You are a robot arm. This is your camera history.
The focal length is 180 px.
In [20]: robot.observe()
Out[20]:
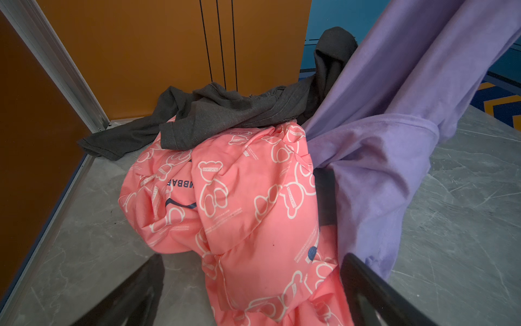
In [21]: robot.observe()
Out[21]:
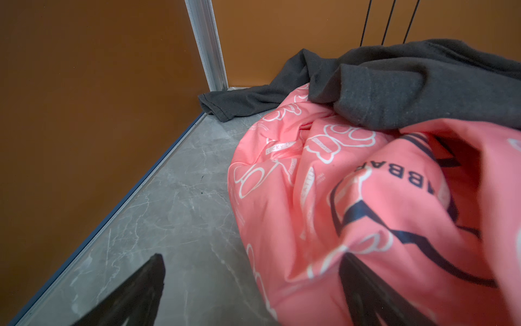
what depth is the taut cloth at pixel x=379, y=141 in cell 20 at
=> 0.17 meters
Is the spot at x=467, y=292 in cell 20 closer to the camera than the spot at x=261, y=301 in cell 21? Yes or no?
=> no
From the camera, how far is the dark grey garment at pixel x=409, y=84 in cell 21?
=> 0.13 meters
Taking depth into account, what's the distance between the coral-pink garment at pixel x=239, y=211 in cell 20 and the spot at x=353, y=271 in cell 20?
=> 0.11 meters
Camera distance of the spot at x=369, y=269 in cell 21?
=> 0.08 meters
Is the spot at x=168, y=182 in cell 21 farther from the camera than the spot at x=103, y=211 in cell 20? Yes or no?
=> no
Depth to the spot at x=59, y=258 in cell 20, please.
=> 0.28 meters
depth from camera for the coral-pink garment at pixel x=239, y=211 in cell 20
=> 0.18 meters
